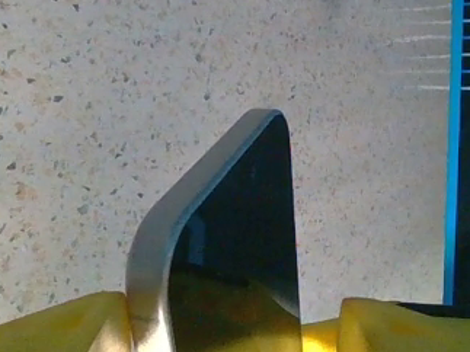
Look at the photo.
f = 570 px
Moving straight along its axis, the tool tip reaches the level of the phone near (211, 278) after 1.6 centimeters.
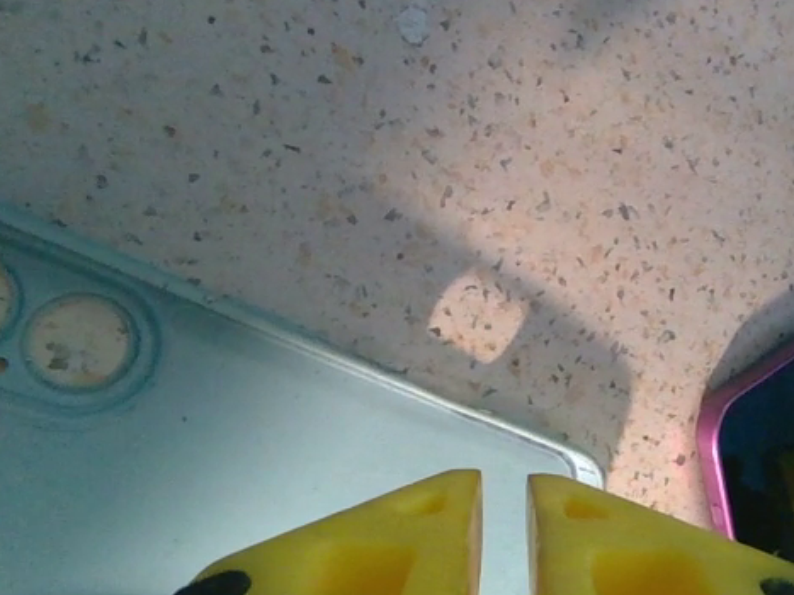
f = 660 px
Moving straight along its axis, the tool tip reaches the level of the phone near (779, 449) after 8.6 centimeters.
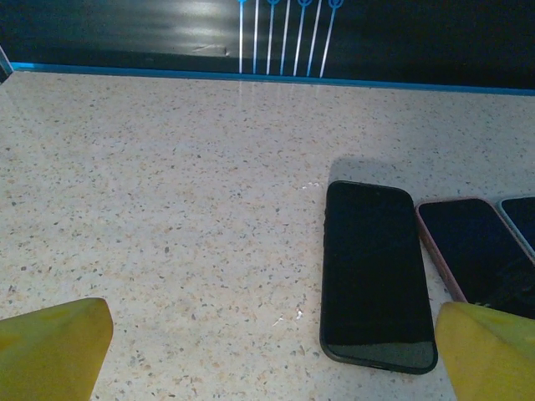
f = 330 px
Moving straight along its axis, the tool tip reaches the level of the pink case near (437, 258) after 13.8 centimeters.
